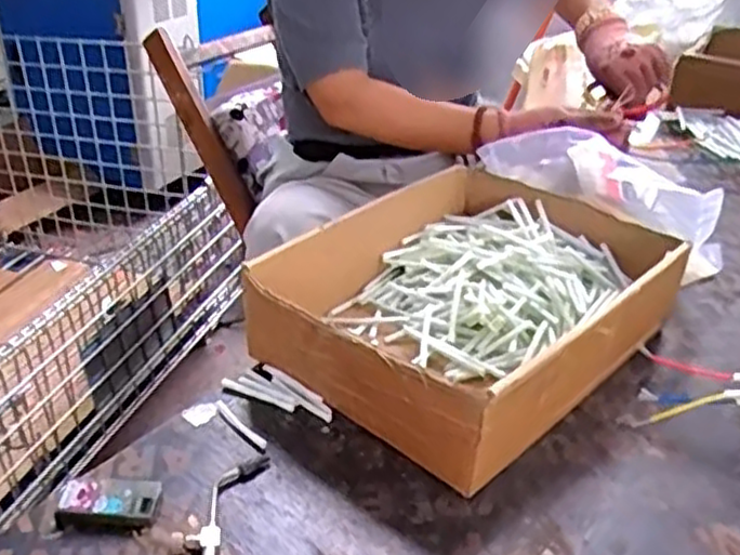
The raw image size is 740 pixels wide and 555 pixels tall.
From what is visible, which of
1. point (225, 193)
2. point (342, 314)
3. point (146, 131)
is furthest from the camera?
point (146, 131)

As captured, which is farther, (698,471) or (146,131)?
(146,131)

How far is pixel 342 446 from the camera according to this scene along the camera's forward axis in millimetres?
576

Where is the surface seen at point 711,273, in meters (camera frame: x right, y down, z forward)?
(0.340, -0.004, 0.820)

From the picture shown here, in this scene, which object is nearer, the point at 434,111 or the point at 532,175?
the point at 532,175

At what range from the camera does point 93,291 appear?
3.833 ft

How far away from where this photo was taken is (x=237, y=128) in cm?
122.9

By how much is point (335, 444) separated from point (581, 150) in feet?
1.32

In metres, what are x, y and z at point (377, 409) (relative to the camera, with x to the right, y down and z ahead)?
(0.004, 0.098, 0.570)

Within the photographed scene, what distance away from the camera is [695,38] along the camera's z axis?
138.4cm

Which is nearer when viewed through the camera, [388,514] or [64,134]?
[388,514]

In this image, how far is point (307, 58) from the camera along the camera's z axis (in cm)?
104.7

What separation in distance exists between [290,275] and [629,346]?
285 millimetres

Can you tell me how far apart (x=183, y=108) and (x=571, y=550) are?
0.93m

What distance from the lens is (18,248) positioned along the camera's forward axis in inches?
69.20

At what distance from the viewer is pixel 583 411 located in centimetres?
63.1

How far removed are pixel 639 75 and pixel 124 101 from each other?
942mm

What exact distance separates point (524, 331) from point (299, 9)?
22.41 inches

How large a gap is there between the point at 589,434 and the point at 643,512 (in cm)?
7.8

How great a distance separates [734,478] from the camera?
581 millimetres

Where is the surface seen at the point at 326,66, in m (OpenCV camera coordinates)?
(-0.060, -0.278, 1.023)

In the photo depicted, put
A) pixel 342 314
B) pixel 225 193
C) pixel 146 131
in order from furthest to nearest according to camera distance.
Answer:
1. pixel 146 131
2. pixel 225 193
3. pixel 342 314

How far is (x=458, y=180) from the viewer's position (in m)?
0.80
